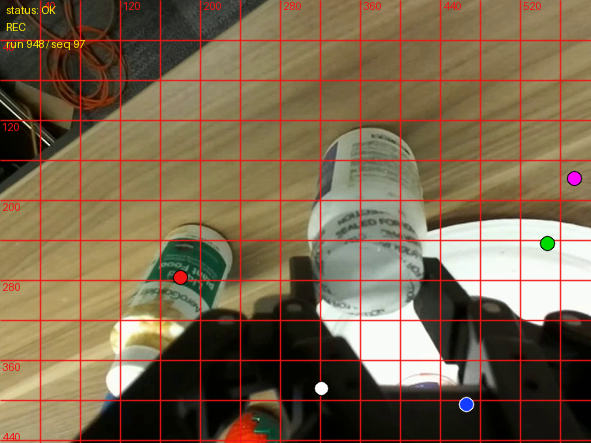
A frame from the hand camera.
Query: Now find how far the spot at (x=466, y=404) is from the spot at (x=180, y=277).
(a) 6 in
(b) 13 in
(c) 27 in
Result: a
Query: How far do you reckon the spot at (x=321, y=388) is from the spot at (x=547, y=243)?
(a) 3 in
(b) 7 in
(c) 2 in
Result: b
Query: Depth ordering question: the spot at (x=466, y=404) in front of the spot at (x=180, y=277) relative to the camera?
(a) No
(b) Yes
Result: b
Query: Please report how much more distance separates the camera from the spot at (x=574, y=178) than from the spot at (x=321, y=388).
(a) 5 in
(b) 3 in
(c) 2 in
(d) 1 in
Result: a
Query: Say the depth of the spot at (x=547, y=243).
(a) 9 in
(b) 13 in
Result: a
